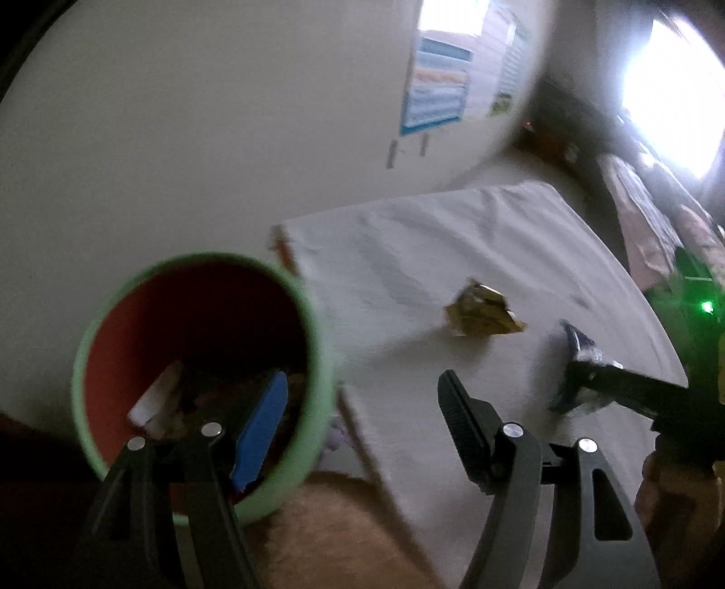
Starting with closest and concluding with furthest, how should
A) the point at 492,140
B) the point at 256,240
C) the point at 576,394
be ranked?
the point at 576,394 < the point at 256,240 < the point at 492,140

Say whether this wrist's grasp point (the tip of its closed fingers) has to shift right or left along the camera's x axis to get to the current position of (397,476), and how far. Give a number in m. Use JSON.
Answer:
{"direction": "right", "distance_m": 0.024}

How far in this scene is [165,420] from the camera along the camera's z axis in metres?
0.22

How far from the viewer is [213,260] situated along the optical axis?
9.26 inches

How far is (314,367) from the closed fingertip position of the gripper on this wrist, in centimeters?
4.9

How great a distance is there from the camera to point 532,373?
0.22m

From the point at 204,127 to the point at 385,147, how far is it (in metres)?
0.46

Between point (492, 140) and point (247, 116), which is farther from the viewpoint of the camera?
point (492, 140)

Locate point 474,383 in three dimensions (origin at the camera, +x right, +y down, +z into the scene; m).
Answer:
(0.091, 0.062, 0.210)

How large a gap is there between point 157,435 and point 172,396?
50 mm

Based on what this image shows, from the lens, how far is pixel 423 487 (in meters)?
0.16

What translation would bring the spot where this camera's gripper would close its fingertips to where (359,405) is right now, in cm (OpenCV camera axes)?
(-0.2, 3.6, 6.2)

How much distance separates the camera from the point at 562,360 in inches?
8.96

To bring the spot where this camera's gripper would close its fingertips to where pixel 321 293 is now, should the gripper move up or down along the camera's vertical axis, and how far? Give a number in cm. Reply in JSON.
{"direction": "up", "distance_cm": 4.7}

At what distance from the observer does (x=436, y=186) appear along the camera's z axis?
98.8 centimetres

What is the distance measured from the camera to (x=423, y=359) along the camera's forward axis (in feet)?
0.72

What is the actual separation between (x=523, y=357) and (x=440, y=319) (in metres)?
0.09

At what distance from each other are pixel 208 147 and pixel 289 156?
156 mm

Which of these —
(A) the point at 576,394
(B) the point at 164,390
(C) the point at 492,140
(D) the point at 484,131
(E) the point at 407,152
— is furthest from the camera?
(C) the point at 492,140

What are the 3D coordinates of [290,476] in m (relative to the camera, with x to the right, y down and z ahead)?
(-0.042, 0.098, 0.136)

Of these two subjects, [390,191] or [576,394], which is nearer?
[576,394]

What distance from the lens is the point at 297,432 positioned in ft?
0.48

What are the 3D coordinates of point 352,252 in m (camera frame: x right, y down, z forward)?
(-0.011, -0.055, 0.278)

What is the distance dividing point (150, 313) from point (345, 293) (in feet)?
0.68

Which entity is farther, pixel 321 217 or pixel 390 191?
pixel 390 191

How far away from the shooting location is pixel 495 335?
23.8 centimetres

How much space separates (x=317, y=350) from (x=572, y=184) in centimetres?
237.9
